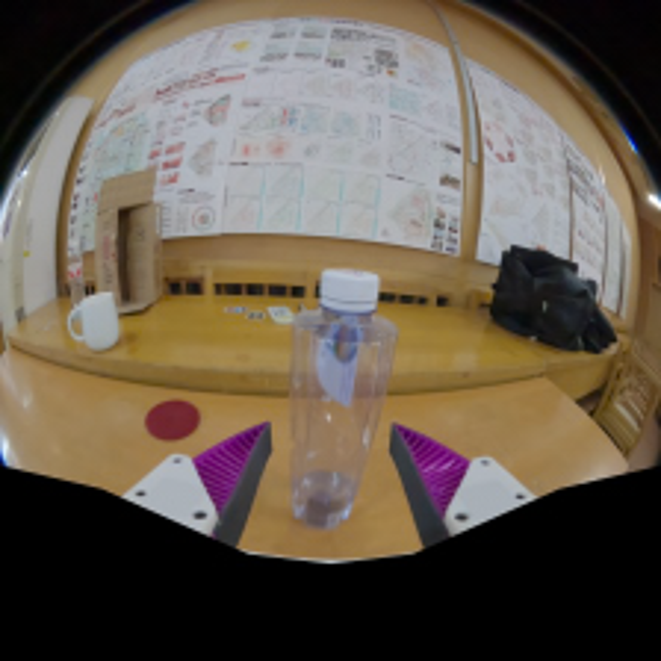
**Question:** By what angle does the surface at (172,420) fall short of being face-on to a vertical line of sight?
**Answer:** 0 deg

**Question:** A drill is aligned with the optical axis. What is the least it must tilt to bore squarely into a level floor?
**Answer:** 67 deg

